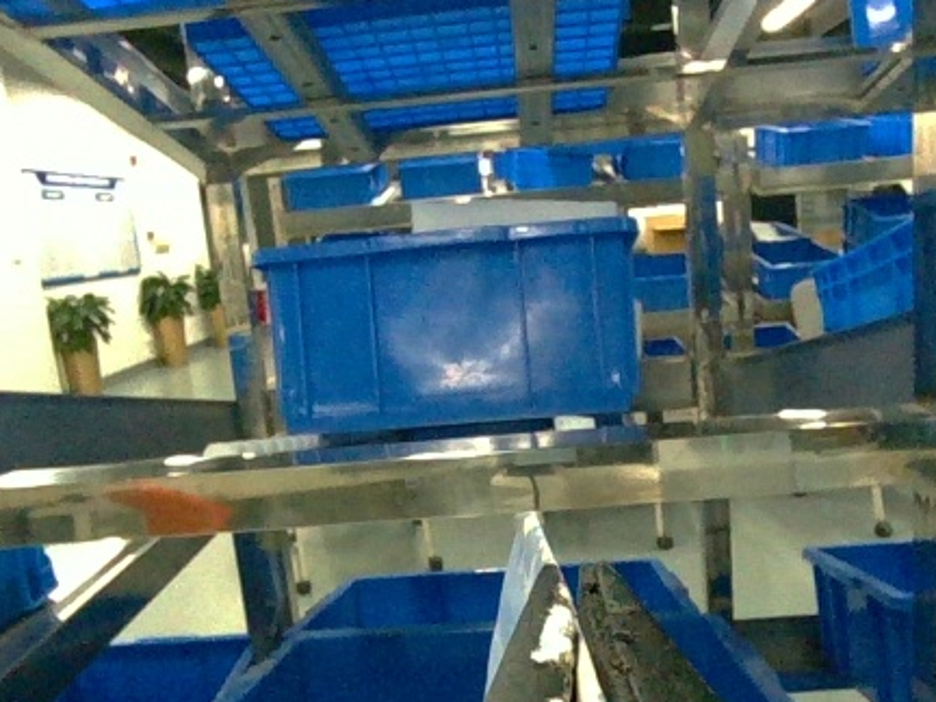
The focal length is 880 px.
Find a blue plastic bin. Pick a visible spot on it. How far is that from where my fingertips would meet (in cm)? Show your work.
Where the fingertips would meet: at (568, 596), depth ~ 10.0 cm
Blue plastic bin: at (490, 321), depth ~ 79.5 cm
Ahead = object depth - fingertip depth = 79.5 - 10.0 = 69.5 cm
Right of the fingertips ~ -1.0 cm
Down from the fingertips ~ -9.3 cm
Total distance = sqrt(ahead**2 + right**2 + down**2) = sqrt(69.5**2 + (-1.0)**2 + (-9.3)**2) = 70.1 cm
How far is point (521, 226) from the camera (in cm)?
78.5
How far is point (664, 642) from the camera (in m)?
0.084
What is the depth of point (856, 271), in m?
1.065
